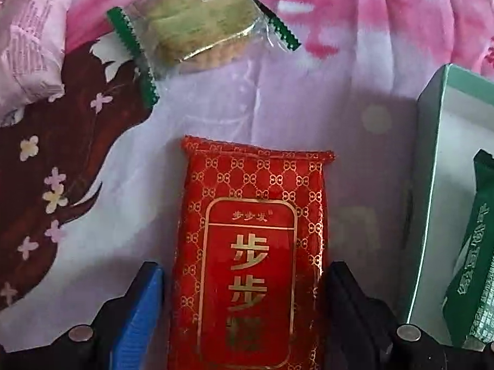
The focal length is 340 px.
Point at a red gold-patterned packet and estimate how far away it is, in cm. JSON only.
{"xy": [245, 340], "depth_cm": 9.8}
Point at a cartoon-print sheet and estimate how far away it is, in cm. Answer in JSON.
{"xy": [6, 237], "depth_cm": 12.7}
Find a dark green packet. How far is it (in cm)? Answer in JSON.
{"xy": [493, 299], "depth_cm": 8.9}
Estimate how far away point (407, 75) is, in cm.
15.3
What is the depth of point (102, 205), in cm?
13.2
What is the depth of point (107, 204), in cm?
13.2
